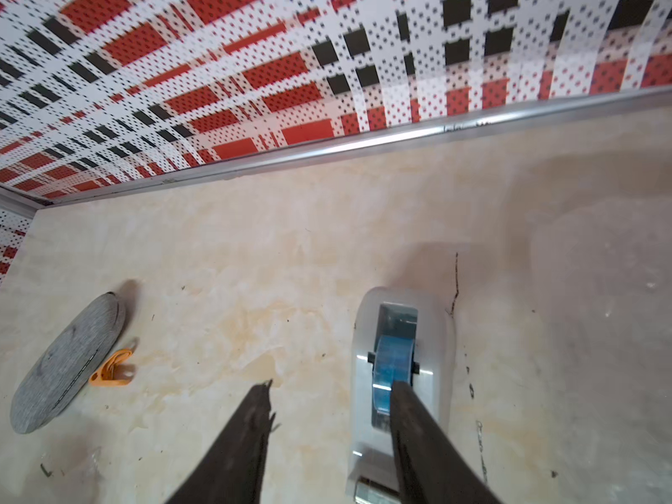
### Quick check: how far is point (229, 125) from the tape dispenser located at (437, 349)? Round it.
35 centimetres

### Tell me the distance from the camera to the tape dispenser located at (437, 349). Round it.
16 centimetres

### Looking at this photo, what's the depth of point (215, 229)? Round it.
33 centimetres

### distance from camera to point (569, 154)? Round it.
22 centimetres

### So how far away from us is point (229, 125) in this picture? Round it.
36 centimetres

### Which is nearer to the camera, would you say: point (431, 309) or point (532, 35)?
point (431, 309)

